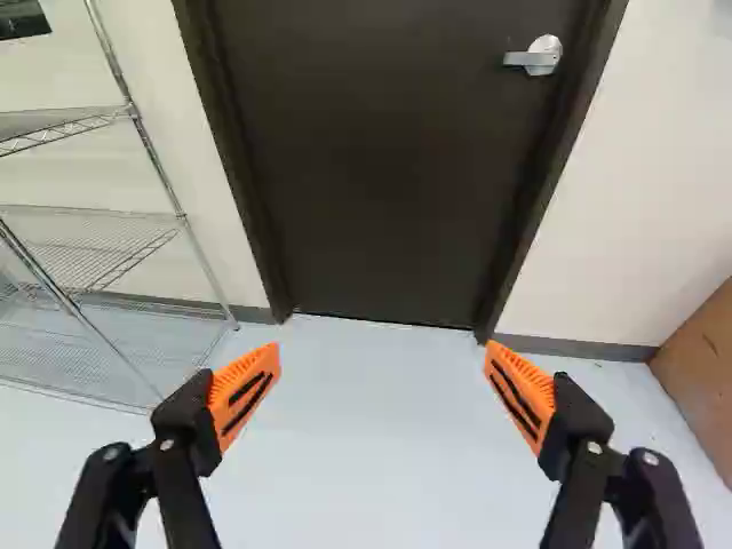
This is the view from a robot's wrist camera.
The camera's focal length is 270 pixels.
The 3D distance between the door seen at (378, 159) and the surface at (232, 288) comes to 0.85 metres.
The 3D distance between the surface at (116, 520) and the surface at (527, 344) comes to 1.30 metres.
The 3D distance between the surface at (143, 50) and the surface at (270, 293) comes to 0.82 metres.
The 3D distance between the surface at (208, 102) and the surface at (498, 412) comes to 1.30 metres.
